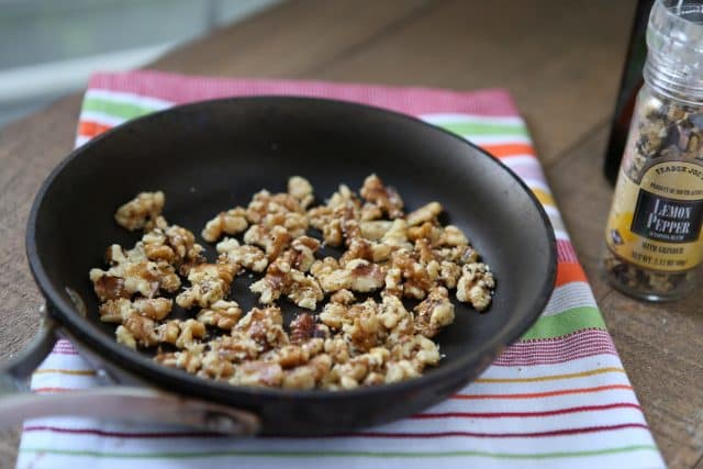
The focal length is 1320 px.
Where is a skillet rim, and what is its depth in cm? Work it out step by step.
Location: (192, 380)
Edges: (34, 279), (553, 288)
Size in the image = sqrt((553 - 34)**2 + (288 - 279)**2) = 519 px
Real size ~ 24.0 cm
Depth = focal length * real size / size in the image = 1320 * 24.0 / 519 = 61.0 cm
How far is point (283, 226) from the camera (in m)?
0.761
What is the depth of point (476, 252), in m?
0.747
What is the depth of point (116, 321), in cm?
68.5
